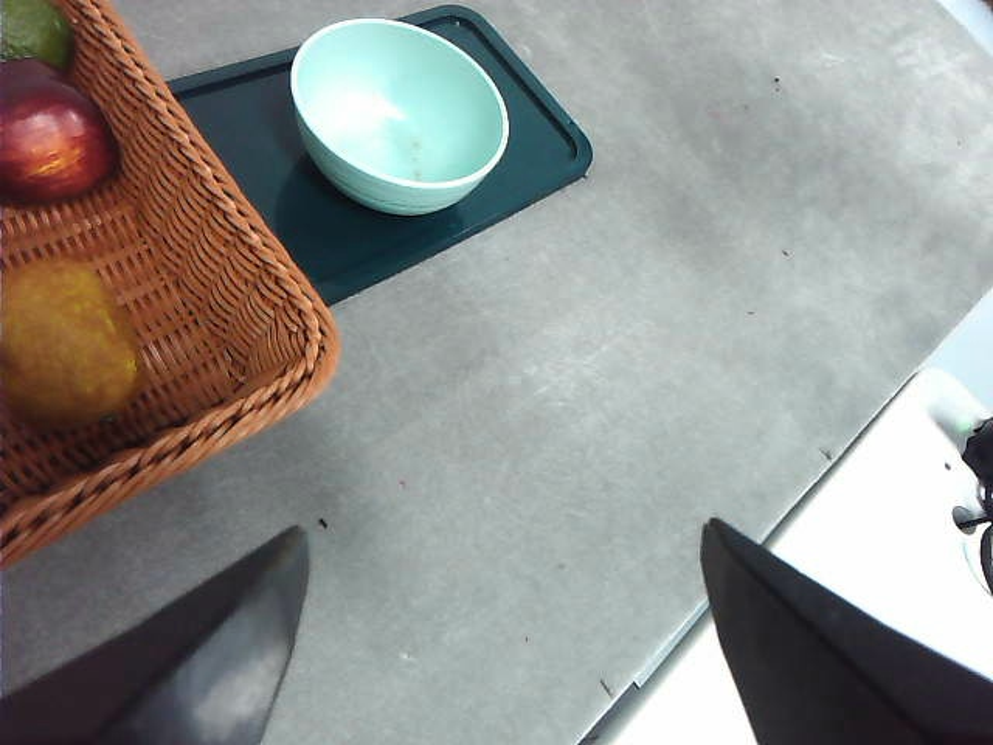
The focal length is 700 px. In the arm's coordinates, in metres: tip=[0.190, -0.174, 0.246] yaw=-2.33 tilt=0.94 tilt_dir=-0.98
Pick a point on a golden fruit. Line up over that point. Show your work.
Golden fruit: pixel (61, 345)
Spot straight below the gripper: (364, 700)
Gap right in the image ≈ -0.137 m
Gap up in the image ≈ 0.115 m
Image right, in the arm's axes = (cos(yaw), sin(yaw)) = (cos(-2.33), sin(-2.33)) = (-0.688, -0.725)
Image up, in the arm's axes = (-sin(yaw), cos(yaw)) = (0.725, -0.688)
Move = gap right × image right + gap up × image up = -0.137 × (-0.688, -0.725) + 0.115 × (0.725, -0.688) = (0.178, 0.020) m
Target = tip + move = (0.190, -0.174) + (0.178, 0.020) = (0.368, -0.154) m
Distance to move = √(0.178² + 0.020²) = 0.179 m
Lined up to begin with (within 0.02 m)? 0.179 ≥ 0.02, so no
